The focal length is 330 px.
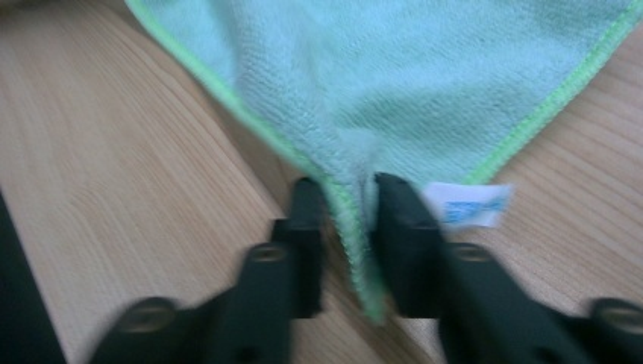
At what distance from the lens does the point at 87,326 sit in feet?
0.366

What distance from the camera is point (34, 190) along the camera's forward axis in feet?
0.468

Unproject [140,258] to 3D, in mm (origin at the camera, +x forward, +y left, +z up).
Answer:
(121, 67, -28)

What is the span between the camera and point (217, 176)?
5.30 inches

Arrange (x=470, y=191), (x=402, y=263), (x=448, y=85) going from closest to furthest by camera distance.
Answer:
(x=402, y=263) → (x=470, y=191) → (x=448, y=85)

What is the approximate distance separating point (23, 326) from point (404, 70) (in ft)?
0.545

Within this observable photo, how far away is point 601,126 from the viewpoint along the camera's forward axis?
0.410ft

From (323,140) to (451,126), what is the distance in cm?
4.4

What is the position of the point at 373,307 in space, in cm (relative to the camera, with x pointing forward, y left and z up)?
(9.7, -1.6, -3.7)

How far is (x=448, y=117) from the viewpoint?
111 mm

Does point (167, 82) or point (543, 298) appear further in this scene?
point (167, 82)

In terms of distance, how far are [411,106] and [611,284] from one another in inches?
3.22

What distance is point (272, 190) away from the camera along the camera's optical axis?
12.8cm

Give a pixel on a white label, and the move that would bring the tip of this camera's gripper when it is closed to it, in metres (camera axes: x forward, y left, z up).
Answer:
(466, 205), offset (-0.020, -0.032, 0.000)

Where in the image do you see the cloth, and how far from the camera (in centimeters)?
(410, 84), 12.0 centimeters

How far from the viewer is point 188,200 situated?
5.15 inches

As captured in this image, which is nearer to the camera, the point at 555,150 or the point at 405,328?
the point at 405,328

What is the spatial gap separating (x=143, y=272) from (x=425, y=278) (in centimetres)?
9.9

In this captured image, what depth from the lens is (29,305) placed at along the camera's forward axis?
0.117 meters
